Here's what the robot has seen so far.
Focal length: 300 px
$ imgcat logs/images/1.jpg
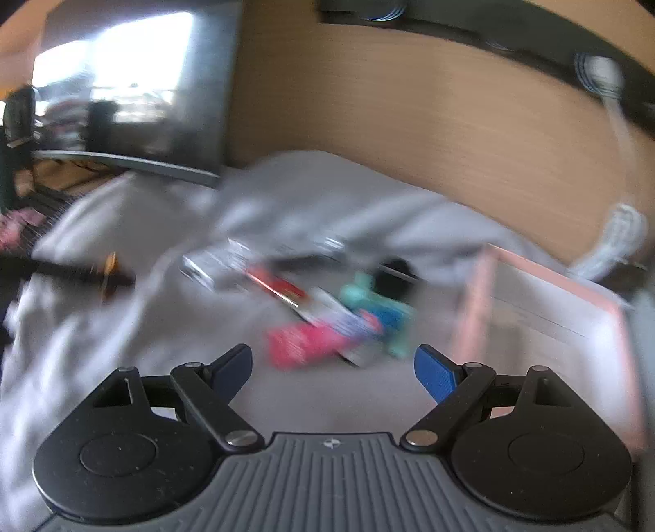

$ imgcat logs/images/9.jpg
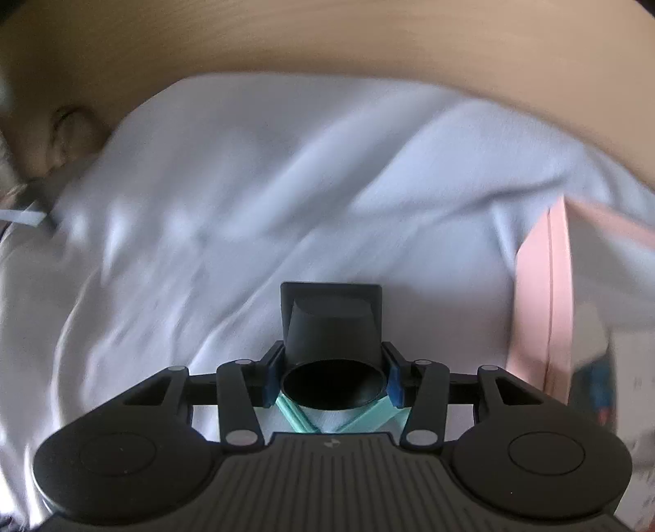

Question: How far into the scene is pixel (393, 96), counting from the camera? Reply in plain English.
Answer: I'd estimate 144mm.

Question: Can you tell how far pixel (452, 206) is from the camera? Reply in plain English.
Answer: The camera is 177mm from pixel (452, 206).

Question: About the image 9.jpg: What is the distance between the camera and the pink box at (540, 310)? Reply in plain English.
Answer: Looks like 121mm.

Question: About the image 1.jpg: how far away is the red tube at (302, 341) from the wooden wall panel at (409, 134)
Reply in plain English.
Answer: 275mm

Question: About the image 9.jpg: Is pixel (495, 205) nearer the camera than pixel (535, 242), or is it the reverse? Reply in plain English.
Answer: Pixel (535, 242) is nearer the lens.

